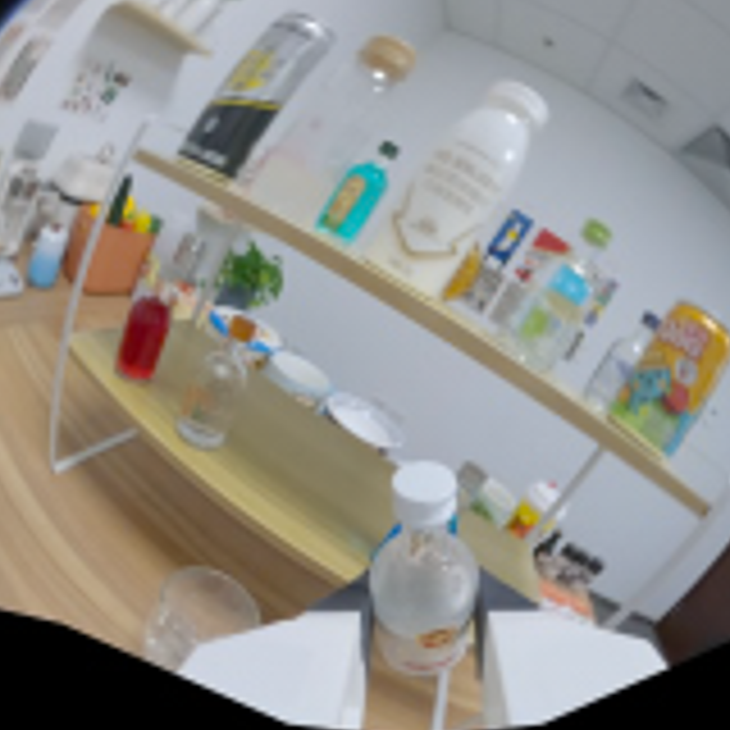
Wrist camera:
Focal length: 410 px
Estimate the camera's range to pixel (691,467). Approximately 172.4 cm.
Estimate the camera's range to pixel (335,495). Approximately 31.0 cm.
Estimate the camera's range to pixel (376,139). Approximately 194.0 cm.
